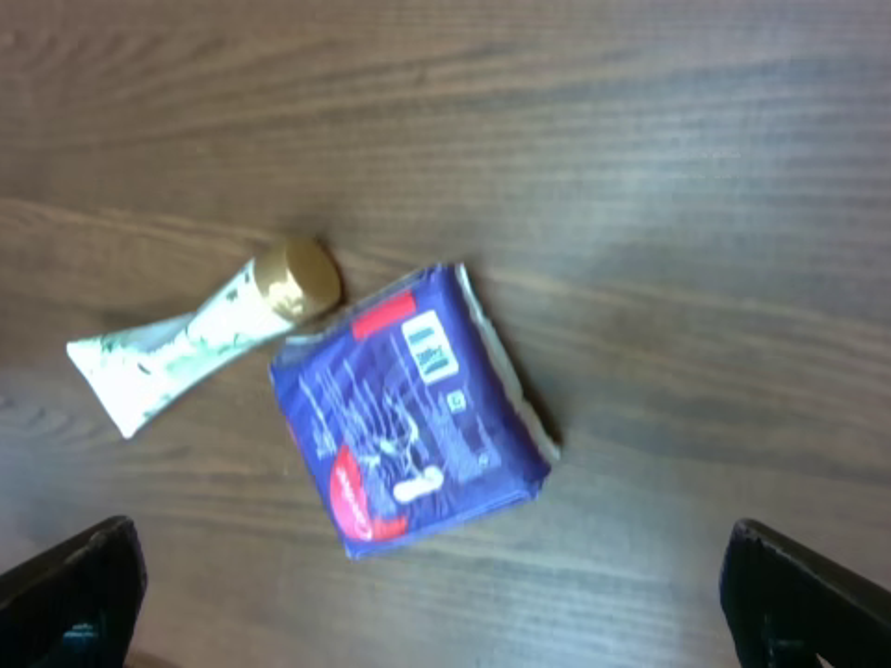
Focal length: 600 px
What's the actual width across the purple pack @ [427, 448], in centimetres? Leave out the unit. 12.7
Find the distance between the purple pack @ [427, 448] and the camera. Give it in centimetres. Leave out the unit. 31.1
